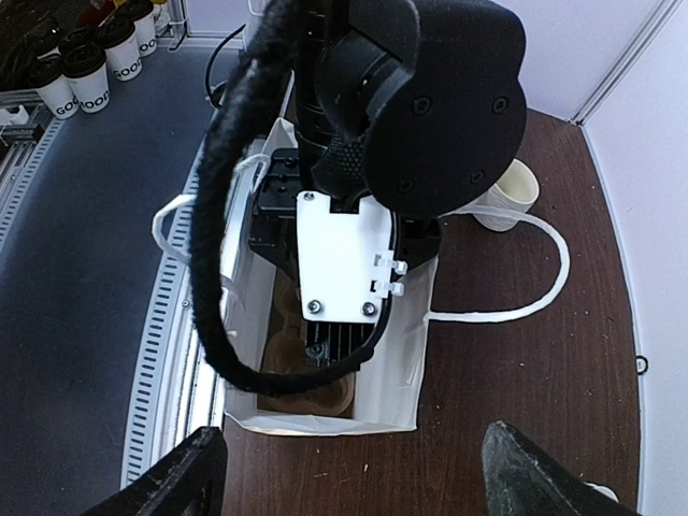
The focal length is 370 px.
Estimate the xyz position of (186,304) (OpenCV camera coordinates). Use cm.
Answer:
(-21.5, 6.5, 44.8)

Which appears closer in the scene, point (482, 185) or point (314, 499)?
point (482, 185)

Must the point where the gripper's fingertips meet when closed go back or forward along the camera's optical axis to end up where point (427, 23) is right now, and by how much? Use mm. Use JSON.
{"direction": "back", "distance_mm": 18}

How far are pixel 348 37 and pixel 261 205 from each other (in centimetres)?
11.6

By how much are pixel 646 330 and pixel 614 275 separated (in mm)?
133

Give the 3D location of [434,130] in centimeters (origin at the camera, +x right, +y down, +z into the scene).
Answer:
(2.4, -3.5, 9.7)

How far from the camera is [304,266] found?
0.576 feet

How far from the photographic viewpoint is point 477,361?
1.588ft

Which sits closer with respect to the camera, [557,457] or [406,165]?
[406,165]

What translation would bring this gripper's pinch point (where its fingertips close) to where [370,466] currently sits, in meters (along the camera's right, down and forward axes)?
(0.025, 0.211, 0.316)

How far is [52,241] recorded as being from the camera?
44.9 centimetres

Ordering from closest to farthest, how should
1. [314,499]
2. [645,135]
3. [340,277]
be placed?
[340,277] < [314,499] < [645,135]

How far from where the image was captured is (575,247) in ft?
1.965

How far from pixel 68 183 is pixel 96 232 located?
0.438 ft

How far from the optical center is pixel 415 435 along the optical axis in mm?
430

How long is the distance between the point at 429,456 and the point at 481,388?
120 millimetres

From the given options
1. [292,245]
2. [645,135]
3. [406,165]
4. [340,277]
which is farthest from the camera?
[645,135]

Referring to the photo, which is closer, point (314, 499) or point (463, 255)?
point (314, 499)

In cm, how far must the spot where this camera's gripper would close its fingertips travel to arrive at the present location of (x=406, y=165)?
8.2

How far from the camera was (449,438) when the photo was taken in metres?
0.434

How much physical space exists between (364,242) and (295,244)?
71mm

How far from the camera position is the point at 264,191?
212 millimetres

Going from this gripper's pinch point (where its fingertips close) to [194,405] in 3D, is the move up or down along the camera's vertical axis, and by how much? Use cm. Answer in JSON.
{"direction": "down", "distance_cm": 13.4}

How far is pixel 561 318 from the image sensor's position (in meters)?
0.533

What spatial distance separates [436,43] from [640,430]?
744mm

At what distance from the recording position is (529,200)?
523mm

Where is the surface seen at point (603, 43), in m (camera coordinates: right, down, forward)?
(0.579, -0.483, 0.593)
